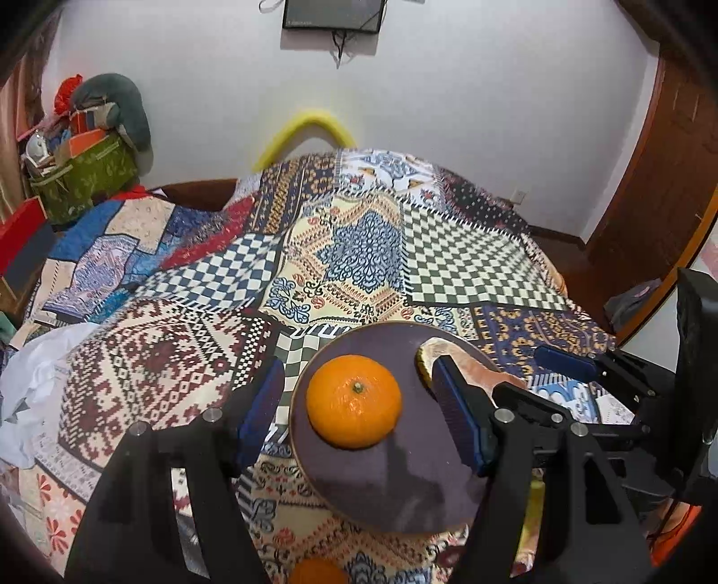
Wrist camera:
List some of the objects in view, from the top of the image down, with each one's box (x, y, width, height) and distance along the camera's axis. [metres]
yellow foam tube: [253, 110, 103, 62], 1.075 m
patchwork bedspread: [15, 150, 598, 433], 0.354 m
dark purple plate: [290, 322, 207, 212], 0.170 m
orange fruit: [306, 355, 96, 94], 0.166 m

